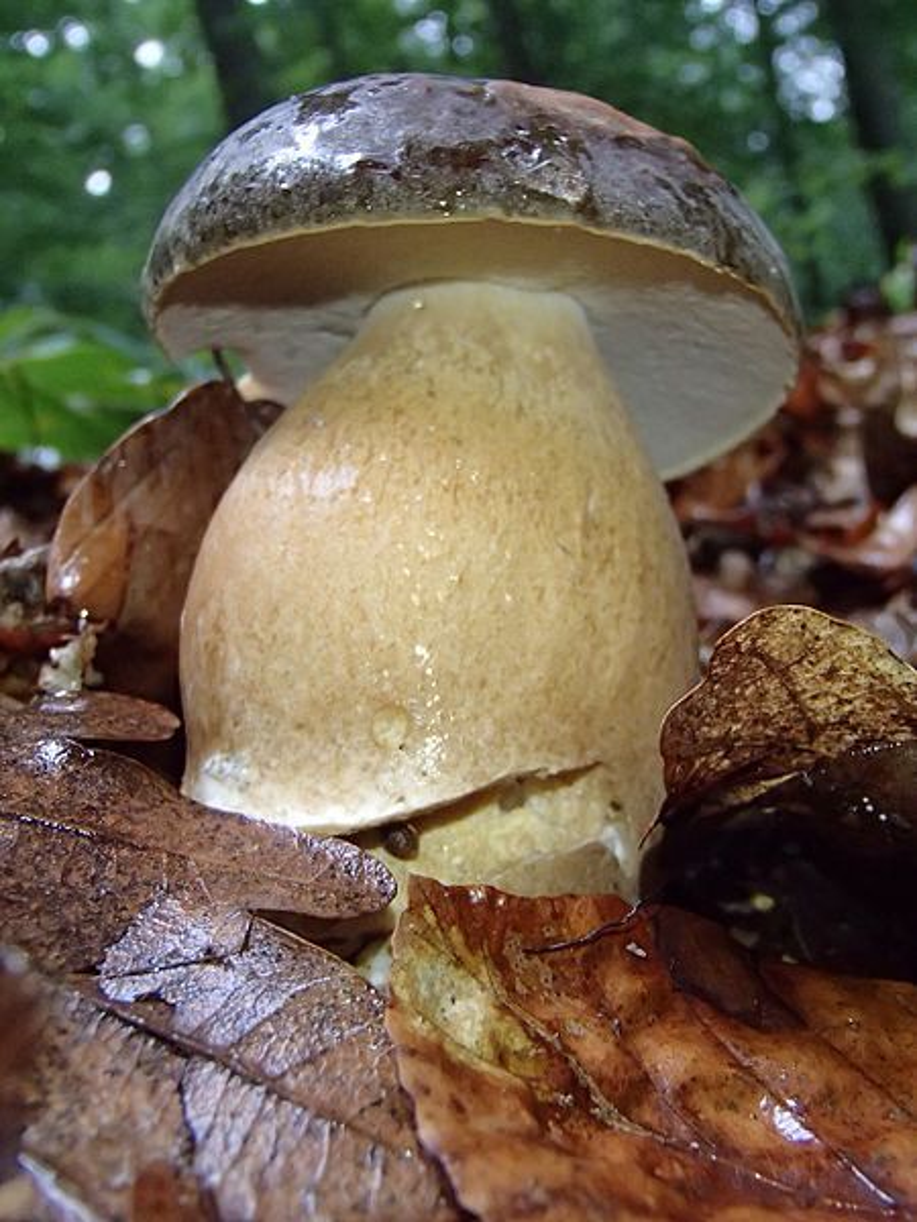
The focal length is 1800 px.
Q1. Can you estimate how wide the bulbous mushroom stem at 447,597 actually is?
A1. About 6.9 cm, judging by the image.

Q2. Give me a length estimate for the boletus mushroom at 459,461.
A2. Best guess, 10.9 cm.

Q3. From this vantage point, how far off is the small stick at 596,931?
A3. Depth: 21.3 cm.

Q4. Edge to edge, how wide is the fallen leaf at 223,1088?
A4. 3.7 cm, roughly.

